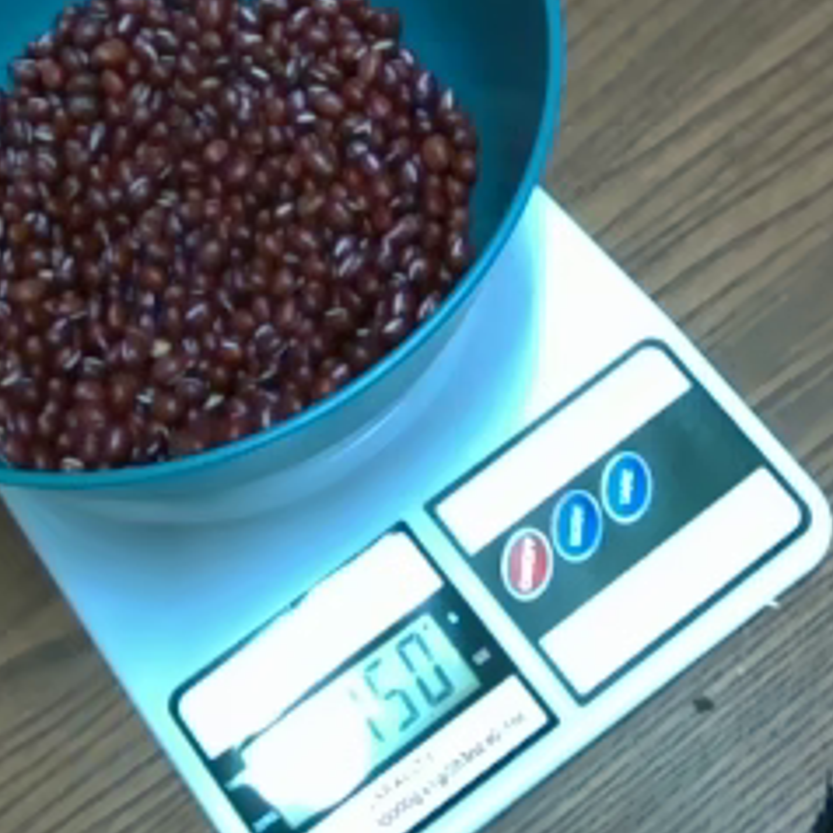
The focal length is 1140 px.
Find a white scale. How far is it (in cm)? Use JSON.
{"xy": [376, 635], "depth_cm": 25.5}
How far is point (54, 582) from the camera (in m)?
0.29
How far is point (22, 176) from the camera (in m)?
0.27
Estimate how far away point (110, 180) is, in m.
0.27
